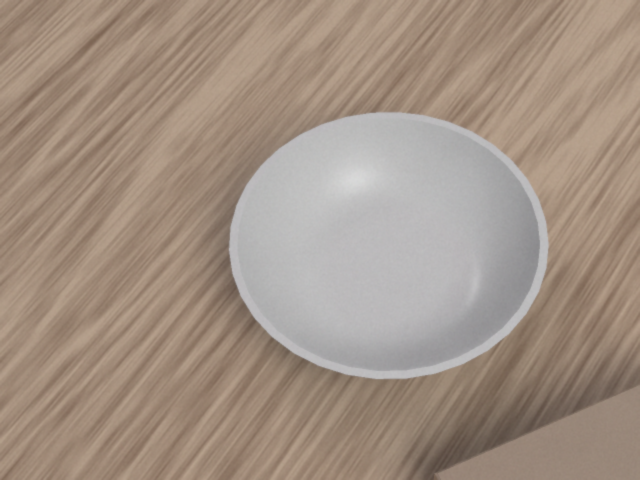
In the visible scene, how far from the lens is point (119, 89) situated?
0.517m

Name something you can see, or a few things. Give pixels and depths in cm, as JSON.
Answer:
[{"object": "bowl", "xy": [388, 245], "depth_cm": 46.2}]

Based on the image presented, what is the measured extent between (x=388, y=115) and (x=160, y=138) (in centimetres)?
10.1

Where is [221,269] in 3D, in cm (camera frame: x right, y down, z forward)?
(-3.8, 1.1, 46.4)

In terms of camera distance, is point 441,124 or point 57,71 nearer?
point 441,124

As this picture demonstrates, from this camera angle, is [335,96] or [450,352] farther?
[335,96]

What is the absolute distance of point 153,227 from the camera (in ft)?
1.564

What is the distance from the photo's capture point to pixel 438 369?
1.327ft

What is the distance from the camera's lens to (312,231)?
0.465 meters

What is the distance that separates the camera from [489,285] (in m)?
0.445

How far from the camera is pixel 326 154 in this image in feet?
1.535

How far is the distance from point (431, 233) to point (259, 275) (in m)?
0.071

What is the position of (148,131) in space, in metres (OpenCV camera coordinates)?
(-0.072, -0.046, 0.504)

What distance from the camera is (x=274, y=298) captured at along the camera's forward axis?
0.440m

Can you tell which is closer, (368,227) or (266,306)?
(266,306)

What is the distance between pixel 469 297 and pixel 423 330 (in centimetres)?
2.2

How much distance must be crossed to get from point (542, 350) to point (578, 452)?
60mm

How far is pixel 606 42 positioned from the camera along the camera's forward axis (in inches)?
20.42
